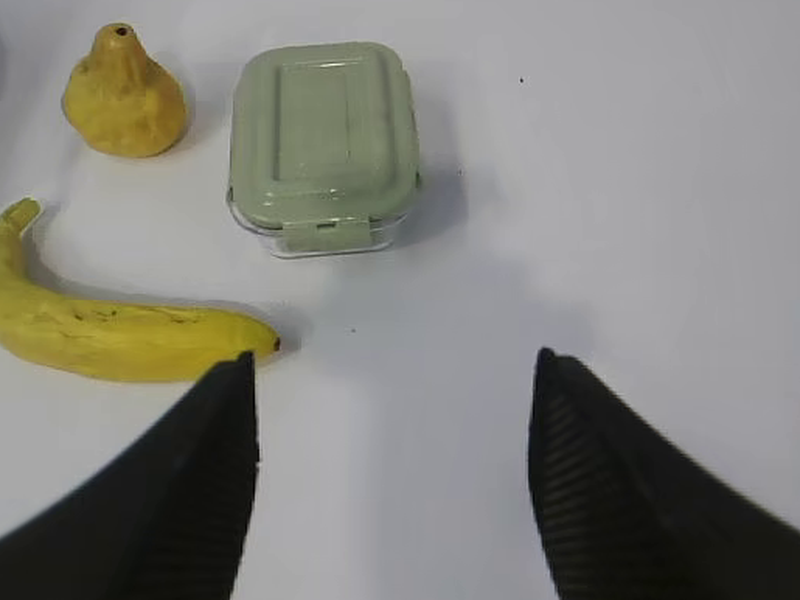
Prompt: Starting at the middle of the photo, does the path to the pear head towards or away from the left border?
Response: towards

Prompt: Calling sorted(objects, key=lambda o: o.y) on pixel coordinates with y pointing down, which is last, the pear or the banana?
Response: the banana

